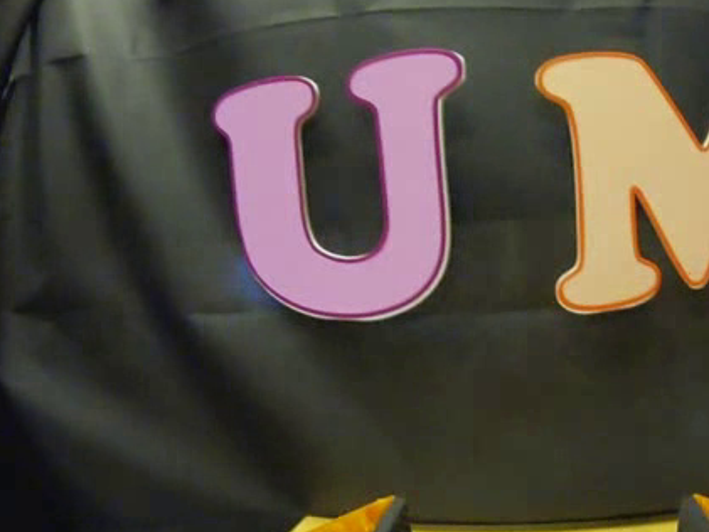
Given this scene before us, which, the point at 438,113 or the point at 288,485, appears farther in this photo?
the point at 288,485

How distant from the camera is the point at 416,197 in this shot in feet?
1.79

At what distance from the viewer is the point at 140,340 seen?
2.215 ft

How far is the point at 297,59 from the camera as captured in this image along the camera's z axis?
23.16 inches

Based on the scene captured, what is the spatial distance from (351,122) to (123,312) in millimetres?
401

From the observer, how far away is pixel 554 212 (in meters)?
0.50

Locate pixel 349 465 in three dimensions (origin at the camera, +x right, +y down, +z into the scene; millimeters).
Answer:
(-21, 272, 625)

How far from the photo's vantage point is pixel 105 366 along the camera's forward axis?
0.68 m

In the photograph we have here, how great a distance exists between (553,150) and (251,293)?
38.3 cm

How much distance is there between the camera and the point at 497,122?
51.3cm

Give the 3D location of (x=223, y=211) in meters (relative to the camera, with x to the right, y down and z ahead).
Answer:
(-0.162, -0.072, 0.637)

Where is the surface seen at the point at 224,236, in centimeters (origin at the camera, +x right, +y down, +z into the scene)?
(-15.9, -3.9, 63.9)

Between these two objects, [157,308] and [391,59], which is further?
[157,308]

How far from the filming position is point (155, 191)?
65.6 centimetres

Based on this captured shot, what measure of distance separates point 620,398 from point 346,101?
0.47 m

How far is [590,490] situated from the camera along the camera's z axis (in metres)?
0.52

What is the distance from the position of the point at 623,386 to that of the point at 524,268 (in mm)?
178

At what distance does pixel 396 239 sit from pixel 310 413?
258 mm

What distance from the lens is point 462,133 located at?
1.722 ft

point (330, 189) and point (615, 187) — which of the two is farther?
point (330, 189)

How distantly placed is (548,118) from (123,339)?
23.75 inches
